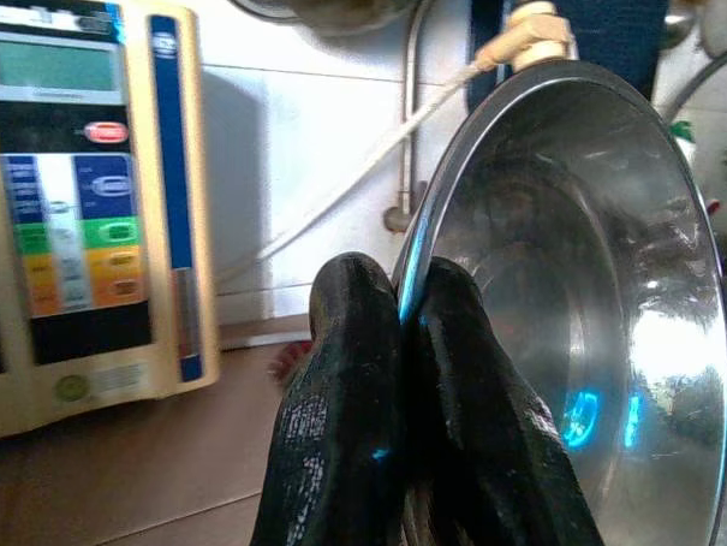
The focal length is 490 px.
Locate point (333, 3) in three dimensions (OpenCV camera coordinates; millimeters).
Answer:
(-27, -240, 424)

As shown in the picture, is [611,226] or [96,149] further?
[96,149]

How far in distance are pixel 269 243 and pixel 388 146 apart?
0.171 meters

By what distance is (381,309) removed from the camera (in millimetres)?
77

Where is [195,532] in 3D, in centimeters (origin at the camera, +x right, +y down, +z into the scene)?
(-9.3, 14.3, 26.8)

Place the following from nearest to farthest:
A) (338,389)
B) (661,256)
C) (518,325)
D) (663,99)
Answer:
(338,389) → (518,325) → (661,256) → (663,99)

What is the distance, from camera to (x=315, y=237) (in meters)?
0.565

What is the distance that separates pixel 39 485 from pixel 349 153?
419 millimetres

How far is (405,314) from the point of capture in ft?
0.276

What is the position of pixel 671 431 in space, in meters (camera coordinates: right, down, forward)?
(0.119, 0.061, 0.186)

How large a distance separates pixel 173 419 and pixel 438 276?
33.5 cm

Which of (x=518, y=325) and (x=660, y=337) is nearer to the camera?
(x=518, y=325)

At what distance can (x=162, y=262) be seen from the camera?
1.080 feet

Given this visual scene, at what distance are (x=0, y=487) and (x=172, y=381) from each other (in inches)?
4.40

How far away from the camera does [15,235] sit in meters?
0.280

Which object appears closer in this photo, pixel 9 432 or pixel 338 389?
pixel 338 389

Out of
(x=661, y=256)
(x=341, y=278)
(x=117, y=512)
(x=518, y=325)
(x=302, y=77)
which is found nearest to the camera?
(x=341, y=278)

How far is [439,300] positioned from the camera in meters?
0.082

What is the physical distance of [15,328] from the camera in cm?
29.2

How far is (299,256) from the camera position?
56.1 centimetres

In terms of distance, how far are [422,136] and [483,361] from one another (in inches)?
22.39

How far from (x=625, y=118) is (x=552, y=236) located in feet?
0.148

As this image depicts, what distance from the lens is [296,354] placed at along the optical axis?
0.491 m
